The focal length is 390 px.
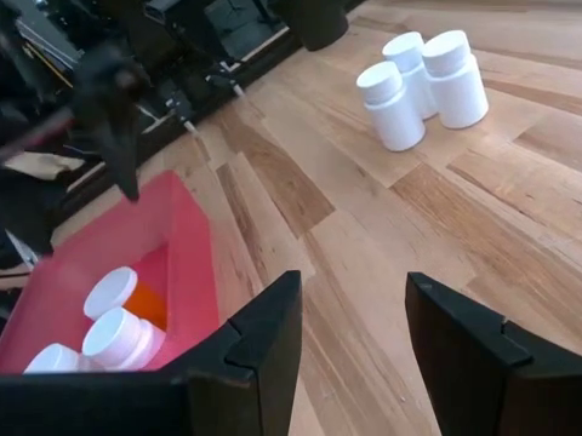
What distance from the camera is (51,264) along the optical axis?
450 mm

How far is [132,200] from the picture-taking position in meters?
0.297

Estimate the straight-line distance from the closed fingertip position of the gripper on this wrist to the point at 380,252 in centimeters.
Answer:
18.5

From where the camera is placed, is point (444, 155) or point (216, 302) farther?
point (216, 302)

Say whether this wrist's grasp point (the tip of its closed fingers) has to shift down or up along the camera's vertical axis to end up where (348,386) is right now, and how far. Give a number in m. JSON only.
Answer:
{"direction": "down", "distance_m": 0.083}

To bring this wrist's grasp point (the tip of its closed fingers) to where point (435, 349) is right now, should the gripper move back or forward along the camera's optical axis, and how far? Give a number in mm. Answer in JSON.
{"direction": "back", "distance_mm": 27}

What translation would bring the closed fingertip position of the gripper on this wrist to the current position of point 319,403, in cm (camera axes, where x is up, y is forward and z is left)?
(-9.4, 12.6, 0.2)

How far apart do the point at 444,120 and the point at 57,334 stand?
429 millimetres

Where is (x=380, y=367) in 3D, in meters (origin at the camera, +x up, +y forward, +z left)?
(-0.089, 0.228, -0.053)

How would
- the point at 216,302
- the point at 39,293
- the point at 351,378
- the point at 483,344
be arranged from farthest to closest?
the point at 39,293 > the point at 216,302 > the point at 351,378 > the point at 483,344

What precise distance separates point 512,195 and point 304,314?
0.168 meters

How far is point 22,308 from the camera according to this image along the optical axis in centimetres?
39.9

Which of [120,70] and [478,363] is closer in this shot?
[478,363]

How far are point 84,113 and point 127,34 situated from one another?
389mm

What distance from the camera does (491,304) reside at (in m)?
0.216

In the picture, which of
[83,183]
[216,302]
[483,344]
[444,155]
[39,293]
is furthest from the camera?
[83,183]

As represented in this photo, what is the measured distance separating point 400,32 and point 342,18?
14.4 centimetres

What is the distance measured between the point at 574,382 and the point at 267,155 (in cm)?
46.4

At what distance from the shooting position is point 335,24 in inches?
24.78

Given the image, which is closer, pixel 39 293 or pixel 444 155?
pixel 444 155

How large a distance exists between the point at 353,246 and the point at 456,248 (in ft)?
0.267

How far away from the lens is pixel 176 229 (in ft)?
1.138

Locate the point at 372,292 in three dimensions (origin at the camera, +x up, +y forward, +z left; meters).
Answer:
(-0.052, 0.267, -0.057)

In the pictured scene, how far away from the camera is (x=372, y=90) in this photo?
1.044 ft

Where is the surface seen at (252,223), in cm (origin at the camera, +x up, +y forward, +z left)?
(-0.6, 40.5, 3.8)

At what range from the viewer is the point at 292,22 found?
633mm

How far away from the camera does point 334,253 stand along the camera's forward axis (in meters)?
0.312
